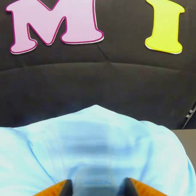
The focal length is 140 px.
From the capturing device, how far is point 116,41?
457mm

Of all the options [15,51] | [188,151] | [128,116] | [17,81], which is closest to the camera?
[188,151]

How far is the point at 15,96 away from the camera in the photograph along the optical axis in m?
0.55

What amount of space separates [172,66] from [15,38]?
0.62m

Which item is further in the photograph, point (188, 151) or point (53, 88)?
point (53, 88)

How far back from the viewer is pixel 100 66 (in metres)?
0.51

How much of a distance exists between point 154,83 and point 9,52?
601 millimetres

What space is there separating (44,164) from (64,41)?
0.45 metres

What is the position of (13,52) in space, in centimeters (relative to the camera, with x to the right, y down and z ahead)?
(-32.3, -22.6, 45.3)

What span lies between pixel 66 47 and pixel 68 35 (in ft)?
0.18

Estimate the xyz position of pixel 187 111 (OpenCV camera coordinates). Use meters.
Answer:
(0.465, 0.056, 0.625)

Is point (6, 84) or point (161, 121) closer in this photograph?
point (6, 84)

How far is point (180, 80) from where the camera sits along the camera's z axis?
53.5 centimetres

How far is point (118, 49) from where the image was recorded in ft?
1.55

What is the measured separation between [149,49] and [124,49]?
0.09 metres

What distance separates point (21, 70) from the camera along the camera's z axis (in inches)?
19.55

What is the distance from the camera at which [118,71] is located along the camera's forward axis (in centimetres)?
51.7

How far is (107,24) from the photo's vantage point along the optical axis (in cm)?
42.5

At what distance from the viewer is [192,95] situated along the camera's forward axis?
57.5 centimetres

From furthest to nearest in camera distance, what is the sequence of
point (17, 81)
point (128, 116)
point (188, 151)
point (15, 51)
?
point (128, 116) → point (17, 81) → point (15, 51) → point (188, 151)

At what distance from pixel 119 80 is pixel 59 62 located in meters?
0.24

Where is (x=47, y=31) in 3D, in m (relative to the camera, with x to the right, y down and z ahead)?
(-0.173, -0.281, 0.428)

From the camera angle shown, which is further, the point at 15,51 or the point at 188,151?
the point at 15,51
